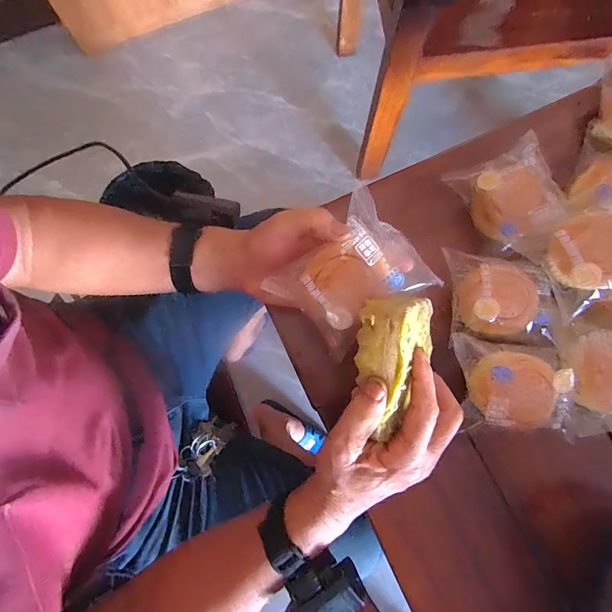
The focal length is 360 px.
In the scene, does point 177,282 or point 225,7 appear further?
point 225,7

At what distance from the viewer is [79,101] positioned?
1167 millimetres

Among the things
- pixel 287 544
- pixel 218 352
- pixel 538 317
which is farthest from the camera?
pixel 218 352

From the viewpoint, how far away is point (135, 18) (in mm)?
1265

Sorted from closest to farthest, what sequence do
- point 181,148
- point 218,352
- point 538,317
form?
point 538,317 → point 218,352 → point 181,148

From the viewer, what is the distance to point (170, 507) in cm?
48.6

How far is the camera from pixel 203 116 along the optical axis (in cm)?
120.1

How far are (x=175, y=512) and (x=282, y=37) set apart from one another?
1.445 metres

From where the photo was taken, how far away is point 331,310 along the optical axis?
291mm

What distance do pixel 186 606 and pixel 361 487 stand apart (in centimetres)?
18.9

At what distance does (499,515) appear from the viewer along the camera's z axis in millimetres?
461

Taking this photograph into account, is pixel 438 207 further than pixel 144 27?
No

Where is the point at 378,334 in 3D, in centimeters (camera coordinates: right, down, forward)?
(5.3, 2.1, 26.2)

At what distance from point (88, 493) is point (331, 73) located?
1.337 m

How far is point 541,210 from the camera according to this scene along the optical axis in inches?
13.73

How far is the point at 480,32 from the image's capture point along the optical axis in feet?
3.354

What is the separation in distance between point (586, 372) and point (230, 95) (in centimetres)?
128.3

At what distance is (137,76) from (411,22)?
3.177 feet

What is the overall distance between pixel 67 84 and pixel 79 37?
238mm

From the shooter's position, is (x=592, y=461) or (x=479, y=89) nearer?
(x=592, y=461)

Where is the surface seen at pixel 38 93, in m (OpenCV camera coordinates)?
(-0.880, -0.700, 1.179)

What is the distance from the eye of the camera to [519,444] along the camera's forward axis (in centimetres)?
49.6

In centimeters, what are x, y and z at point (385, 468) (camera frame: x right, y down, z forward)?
(6.1, 12.4, 27.3)
